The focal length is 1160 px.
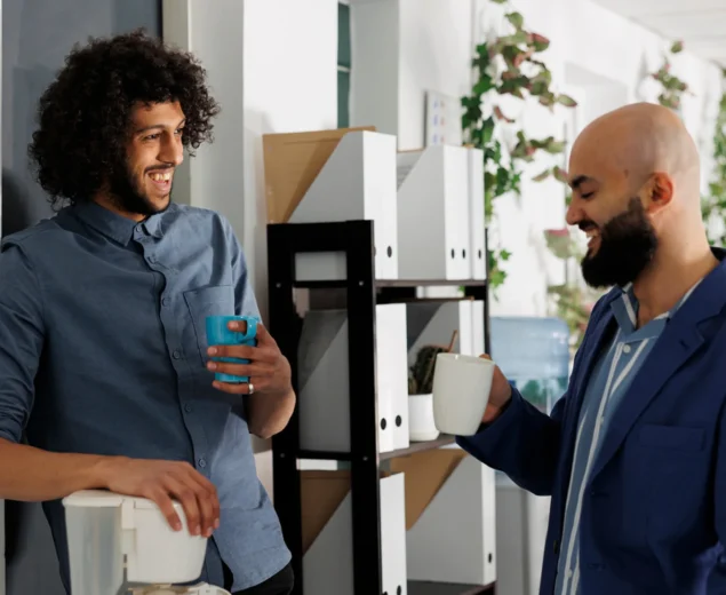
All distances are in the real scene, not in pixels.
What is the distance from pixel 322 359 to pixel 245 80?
66 cm

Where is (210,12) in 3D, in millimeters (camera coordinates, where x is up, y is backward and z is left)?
(653, -2652, 348)

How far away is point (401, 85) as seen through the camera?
3.71 m

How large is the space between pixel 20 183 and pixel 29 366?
0.67 metres

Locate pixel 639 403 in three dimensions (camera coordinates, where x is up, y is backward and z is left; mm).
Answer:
(-147, -1608, -384)

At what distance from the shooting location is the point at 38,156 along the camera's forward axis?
1.93 meters

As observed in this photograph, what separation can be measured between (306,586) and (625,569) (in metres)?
1.13

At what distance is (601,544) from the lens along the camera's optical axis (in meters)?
1.64

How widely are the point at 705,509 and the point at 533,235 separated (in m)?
3.12

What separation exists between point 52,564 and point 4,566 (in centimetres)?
22

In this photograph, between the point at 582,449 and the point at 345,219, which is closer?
the point at 582,449

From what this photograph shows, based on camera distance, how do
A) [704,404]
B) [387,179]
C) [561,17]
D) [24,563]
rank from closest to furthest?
[704,404], [24,563], [387,179], [561,17]

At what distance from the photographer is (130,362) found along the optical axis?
1813 mm

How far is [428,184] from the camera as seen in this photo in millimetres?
2865

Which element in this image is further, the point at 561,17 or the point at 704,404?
the point at 561,17

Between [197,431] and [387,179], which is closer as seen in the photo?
[197,431]

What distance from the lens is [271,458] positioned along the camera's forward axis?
2.70 m

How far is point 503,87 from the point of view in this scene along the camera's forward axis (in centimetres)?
415

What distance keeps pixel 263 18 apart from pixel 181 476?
1550 millimetres

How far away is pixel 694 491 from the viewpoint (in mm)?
1553

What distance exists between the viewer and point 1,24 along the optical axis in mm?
2215

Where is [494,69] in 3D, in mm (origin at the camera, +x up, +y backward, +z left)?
(826, -4199, -476)

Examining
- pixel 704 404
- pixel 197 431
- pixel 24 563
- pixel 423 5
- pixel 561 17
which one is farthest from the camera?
pixel 561 17
